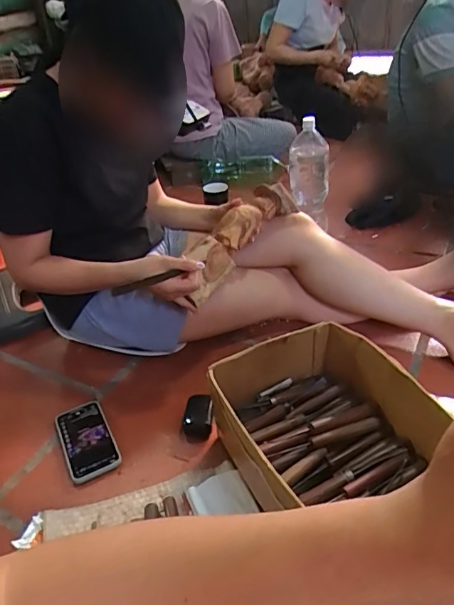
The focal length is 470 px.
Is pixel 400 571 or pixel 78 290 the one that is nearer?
pixel 400 571

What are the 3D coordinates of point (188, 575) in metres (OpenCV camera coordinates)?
(-0.016, 0.114, 0.197)

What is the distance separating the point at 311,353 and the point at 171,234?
450mm

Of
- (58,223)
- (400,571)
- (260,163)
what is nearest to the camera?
(400,571)

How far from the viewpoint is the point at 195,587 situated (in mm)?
194

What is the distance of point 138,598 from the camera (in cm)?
20.1

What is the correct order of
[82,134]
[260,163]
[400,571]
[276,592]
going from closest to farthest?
[400,571] < [276,592] < [82,134] < [260,163]

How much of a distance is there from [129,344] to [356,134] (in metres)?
1.340

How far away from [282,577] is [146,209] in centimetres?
87.3

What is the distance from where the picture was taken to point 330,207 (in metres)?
1.606

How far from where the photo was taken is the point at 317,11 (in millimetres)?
2027

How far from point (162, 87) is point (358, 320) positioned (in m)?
0.595

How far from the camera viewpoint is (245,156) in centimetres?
168.0

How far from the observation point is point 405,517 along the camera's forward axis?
16.2 cm

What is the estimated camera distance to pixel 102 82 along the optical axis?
0.766m

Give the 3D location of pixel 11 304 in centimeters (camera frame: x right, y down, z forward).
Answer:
(-48.5, 0.6, 105.5)

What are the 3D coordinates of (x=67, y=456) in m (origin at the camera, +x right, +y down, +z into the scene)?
(-0.253, 0.245, 0.746)

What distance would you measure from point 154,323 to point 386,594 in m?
0.749

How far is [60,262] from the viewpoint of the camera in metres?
0.803

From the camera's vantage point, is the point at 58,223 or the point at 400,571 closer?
the point at 400,571

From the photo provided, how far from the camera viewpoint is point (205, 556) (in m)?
0.198

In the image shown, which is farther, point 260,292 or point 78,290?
point 260,292

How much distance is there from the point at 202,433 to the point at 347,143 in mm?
1375
